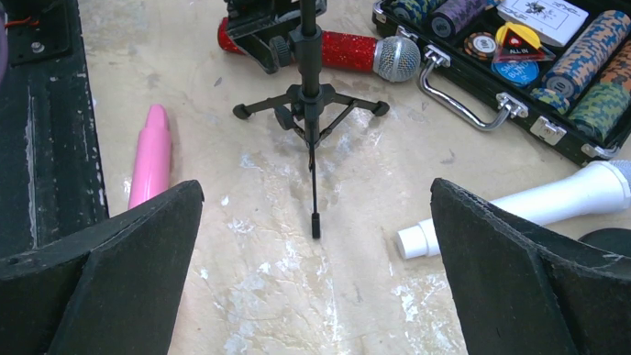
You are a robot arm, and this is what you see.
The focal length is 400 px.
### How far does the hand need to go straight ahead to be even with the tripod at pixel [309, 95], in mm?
roughly 170 mm

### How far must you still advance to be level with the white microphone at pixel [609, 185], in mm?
roughly 126 mm

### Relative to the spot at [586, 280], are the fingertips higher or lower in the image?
higher

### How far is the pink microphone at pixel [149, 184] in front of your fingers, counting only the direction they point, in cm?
roughly 13.7 cm

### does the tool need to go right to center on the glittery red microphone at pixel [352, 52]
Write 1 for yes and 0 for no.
1

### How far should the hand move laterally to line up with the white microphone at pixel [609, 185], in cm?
25.9 cm right

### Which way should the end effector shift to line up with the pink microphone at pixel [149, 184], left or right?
left

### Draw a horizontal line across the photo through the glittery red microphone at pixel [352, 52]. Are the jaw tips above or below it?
below

